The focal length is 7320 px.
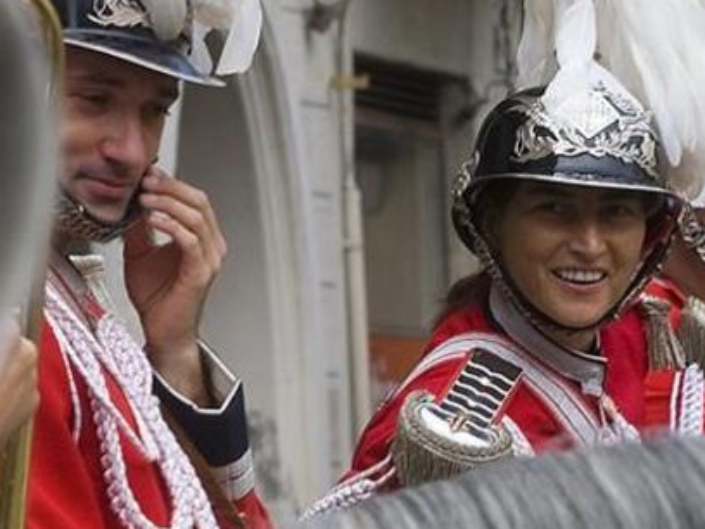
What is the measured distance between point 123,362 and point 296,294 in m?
18.2

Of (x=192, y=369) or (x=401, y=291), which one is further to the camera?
(x=401, y=291)

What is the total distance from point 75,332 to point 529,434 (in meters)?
2.63

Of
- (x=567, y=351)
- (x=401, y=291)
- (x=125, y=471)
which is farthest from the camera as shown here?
(x=401, y=291)

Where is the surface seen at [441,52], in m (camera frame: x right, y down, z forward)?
(0.35, -0.84, 29.20)

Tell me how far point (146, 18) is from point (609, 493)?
13.3 feet

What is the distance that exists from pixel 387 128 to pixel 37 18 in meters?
24.0

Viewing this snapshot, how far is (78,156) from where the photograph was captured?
7896 millimetres

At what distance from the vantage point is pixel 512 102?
11068 mm

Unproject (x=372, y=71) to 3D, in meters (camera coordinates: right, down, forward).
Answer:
(0.08, -0.76, 28.70)

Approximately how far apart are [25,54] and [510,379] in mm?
7932

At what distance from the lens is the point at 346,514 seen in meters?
4.11

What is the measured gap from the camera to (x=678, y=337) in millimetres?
12255

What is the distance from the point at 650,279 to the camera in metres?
11.4

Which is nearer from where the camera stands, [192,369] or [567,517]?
[567,517]

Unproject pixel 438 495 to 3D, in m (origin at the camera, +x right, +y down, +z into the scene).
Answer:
(0.05, 0.13, 4.10)

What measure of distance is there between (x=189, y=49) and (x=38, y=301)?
2.20 m

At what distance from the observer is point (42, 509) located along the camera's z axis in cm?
731

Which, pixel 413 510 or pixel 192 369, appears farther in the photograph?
pixel 192 369

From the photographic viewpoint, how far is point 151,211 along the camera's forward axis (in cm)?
814

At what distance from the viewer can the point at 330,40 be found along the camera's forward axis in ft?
87.8

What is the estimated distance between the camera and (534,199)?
1083 cm

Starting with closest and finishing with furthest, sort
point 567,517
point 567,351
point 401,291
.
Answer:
point 567,517 < point 567,351 < point 401,291
